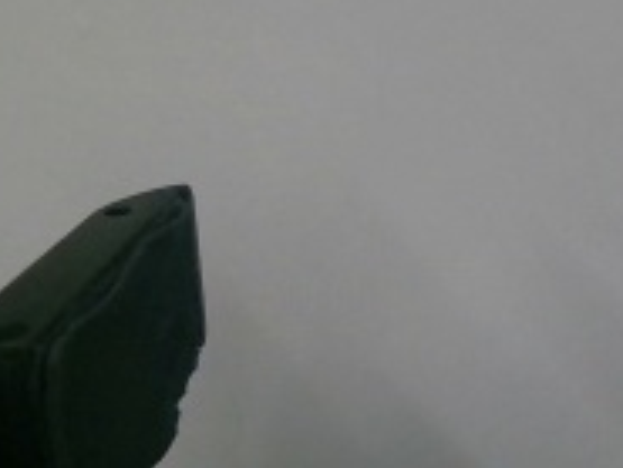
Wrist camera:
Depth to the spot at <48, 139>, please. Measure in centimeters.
roughly 15.7 centimeters

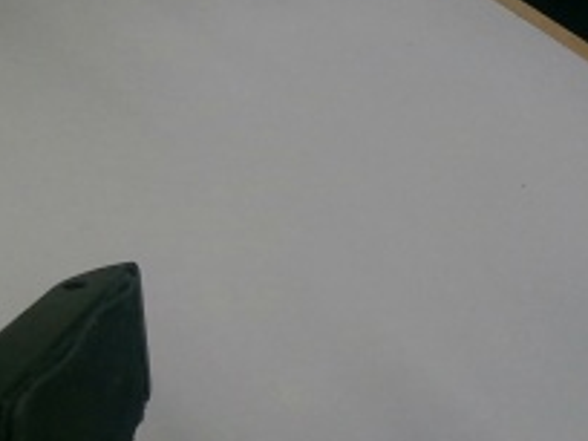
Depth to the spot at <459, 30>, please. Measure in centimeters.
roughly 38.9 centimeters

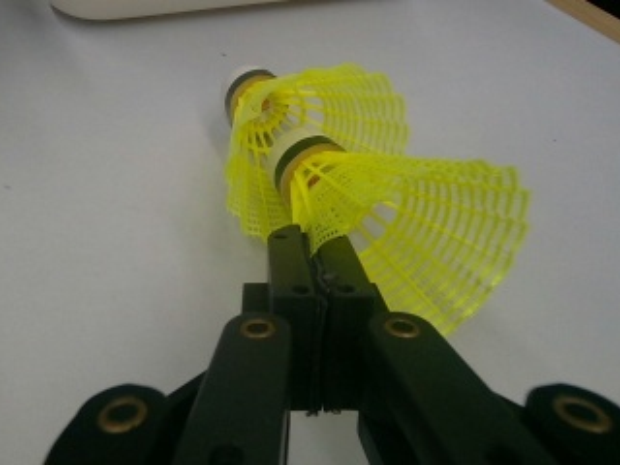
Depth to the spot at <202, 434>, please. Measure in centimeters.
roughly 4.8 centimeters

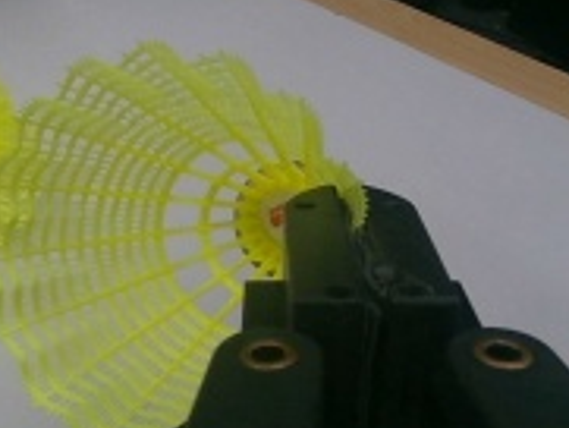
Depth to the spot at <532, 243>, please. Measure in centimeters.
roughly 28.8 centimeters

